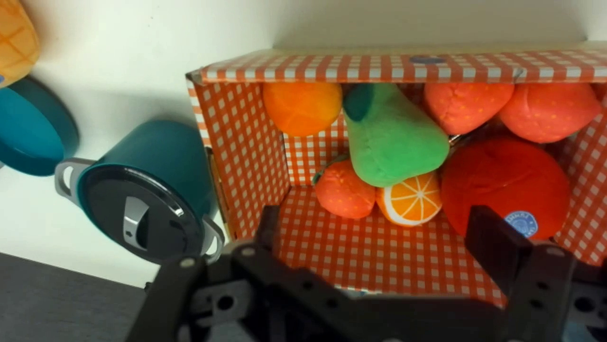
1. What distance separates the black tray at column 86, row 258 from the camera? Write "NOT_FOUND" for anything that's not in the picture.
NOT_FOUND
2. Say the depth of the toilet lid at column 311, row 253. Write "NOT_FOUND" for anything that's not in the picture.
NOT_FOUND
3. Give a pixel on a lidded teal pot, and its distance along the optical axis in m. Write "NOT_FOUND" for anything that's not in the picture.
column 159, row 159, 0.278 metres
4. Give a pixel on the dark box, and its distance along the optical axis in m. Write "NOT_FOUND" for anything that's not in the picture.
NOT_FOUND
